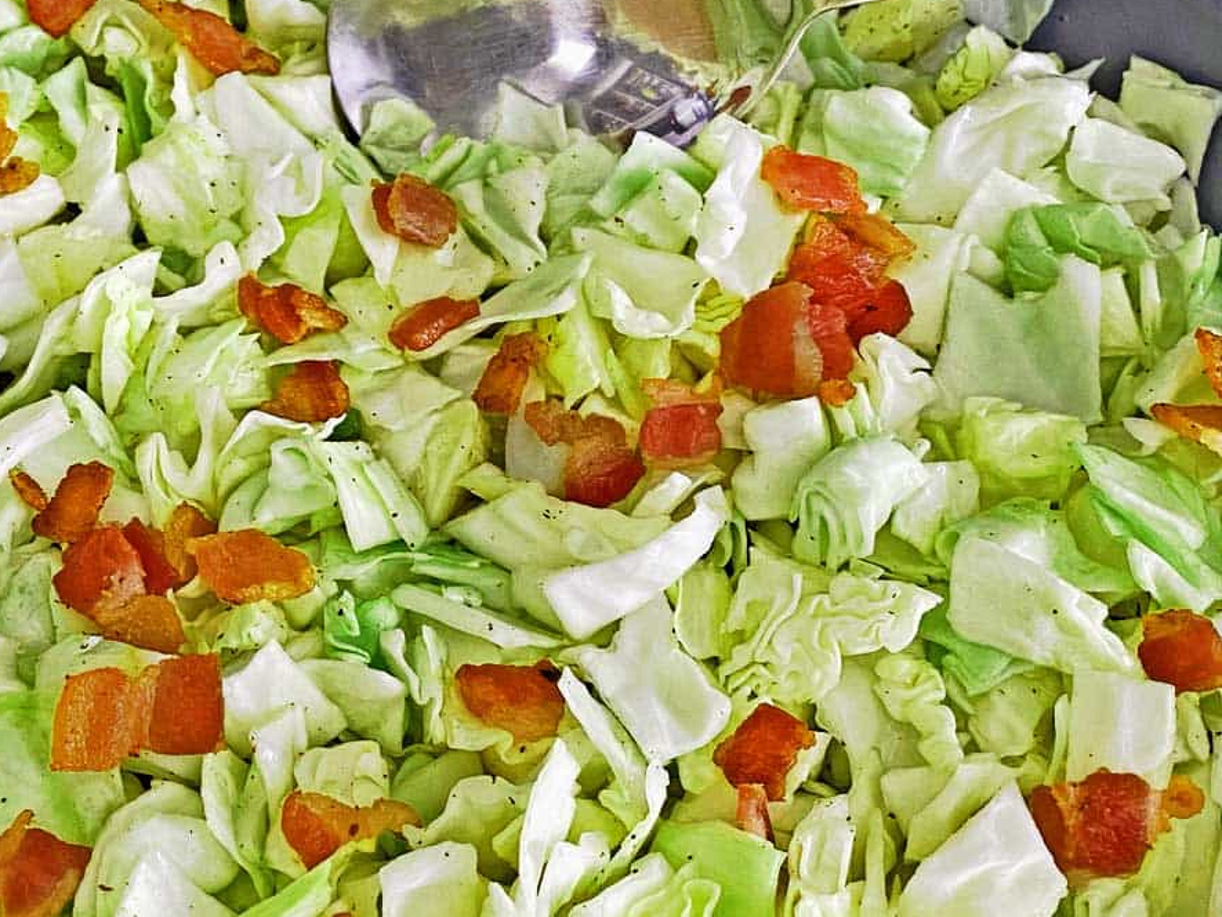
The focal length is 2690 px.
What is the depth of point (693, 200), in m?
0.46
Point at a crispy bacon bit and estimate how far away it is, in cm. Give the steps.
Pixel: (137, 713)
Opposite edges: (54, 735), (220, 692)
Apparent size = √((220 − 54)² + (735 − 692)²) = 171 px
Actual size ≈ 2.6 cm
Depth = focal length × actual size ÷ apparent size = 2690 × 2.6 ÷ 171 = 40.9 cm
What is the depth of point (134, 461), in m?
0.45
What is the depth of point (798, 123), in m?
0.49
